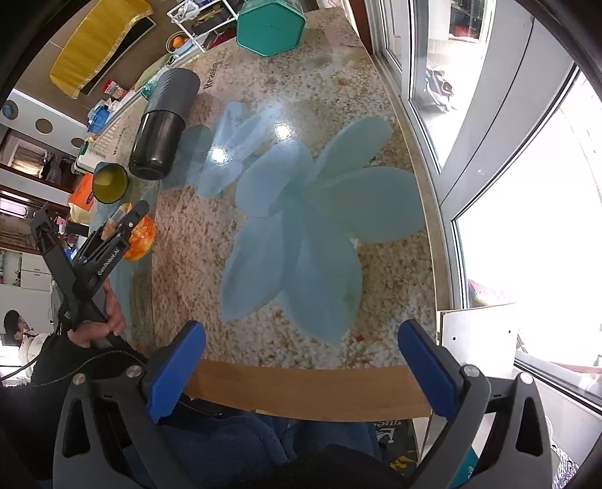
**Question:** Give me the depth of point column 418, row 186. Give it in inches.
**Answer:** I'd say 7.4 inches.

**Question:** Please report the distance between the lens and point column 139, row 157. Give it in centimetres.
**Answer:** It's about 22.6 centimetres away.

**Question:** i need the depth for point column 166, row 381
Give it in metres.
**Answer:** It's roughly 0.065 metres from the lens.

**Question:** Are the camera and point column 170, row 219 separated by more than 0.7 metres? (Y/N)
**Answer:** N

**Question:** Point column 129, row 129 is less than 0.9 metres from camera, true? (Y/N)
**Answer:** Y

